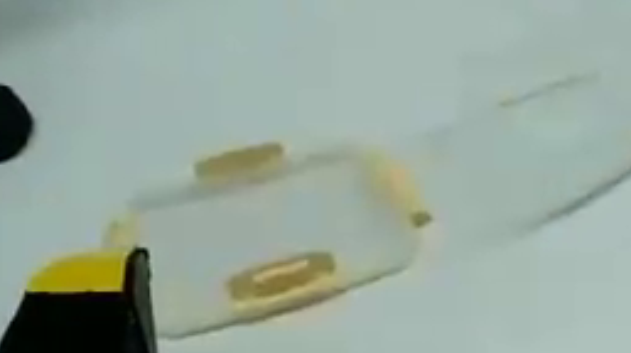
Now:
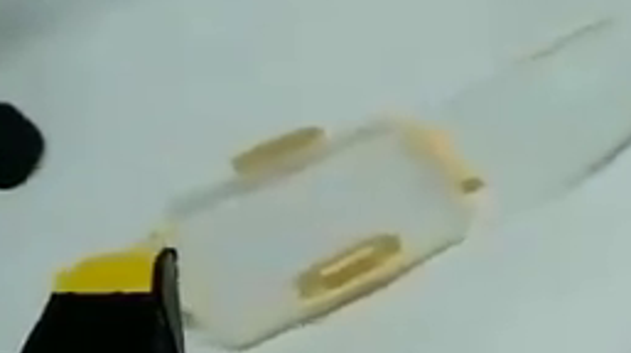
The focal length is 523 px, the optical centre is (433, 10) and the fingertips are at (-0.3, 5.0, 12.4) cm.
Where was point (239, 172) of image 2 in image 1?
[199, 177]
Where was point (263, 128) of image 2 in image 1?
[234, 139]
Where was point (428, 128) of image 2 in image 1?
[391, 160]
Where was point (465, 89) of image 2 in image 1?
[436, 126]
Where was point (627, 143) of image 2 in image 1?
[593, 194]
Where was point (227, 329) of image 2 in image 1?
[166, 321]
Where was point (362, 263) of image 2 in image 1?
[293, 276]
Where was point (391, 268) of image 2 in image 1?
[328, 285]
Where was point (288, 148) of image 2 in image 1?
[250, 161]
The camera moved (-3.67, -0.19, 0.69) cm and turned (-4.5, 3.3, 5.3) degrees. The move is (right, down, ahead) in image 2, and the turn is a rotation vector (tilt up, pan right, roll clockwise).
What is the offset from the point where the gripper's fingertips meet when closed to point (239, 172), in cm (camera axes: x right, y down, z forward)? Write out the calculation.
Same point in image 1: (199, 177)
Lens distortion: too large to triangulate
Depth by eye ≈ 31.5 cm
Right of the camera ≈ -12.8 cm
Down from the camera ≈ 10.7 cm
Offset = (right, down, depth) − fingertips = (-12.8, 10.7, 31.5) − (-0.3, 5.0, 12.4) = (-12.5, 5.7, 19.1) cm
Is that point where the fingertips would close? no
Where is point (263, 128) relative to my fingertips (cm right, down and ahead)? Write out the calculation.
Same point in image 1: (234, 139)
Lens distortion: too large to triangulate
Depth by eye ≈ 34.8 cm
Right of the camera ≈ -11.9 cm
Down from the camera ≈ 8.4 cm
Offset = (right, down, depth) − fingertips = (-11.9, 8.4, 34.8) − (-0.3, 5.0, 12.4) = (-11.6, 3.4, 22.4) cm
Is that point where the fingertips would close? no
